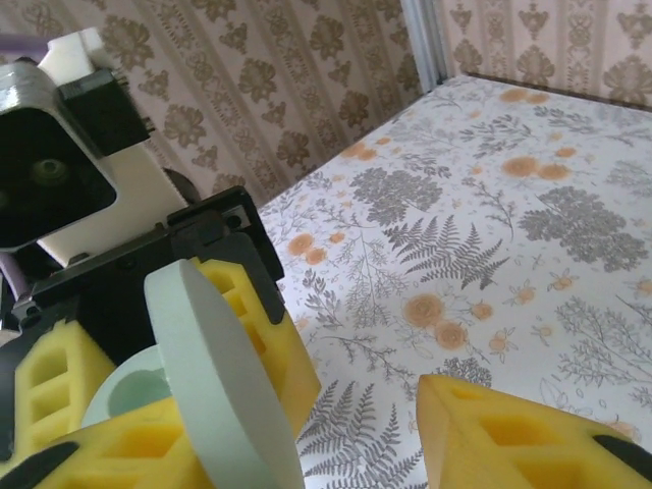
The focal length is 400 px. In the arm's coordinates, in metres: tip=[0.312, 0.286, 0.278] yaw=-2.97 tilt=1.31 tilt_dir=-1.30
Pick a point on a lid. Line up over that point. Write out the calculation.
Lid: at (225, 387)
Spot straight below the gripper: below the picture
Error right in the picture ≈ -0.006 m
Error up in the picture ≈ -0.013 m (as if seen from straight overhead; perspective puts the point's pixel above the landing spot)
Picture right, in the arm's axes = (cos(yaw), sin(yaw)) = (cos(-2.97), sin(-2.97)) = (-0.985, -0.171)
Picture up, in the arm's axes = (-sin(yaw), cos(yaw)) = (0.171, -0.985)
Move = error right · picture right + error up · picture up = -0.006 · (-0.985, -0.171) + (-0.013) · (0.171, -0.985) = (0.004, 0.014) m
Goal = tip + move = (0.312, 0.286) + (0.004, 0.014) = (0.316, 0.300) m
Distance to move = √(0.004² + 0.014²) = 0.015 m
Lined up before moving (within 0.02 m)? 0.015 < 0.02, so yes
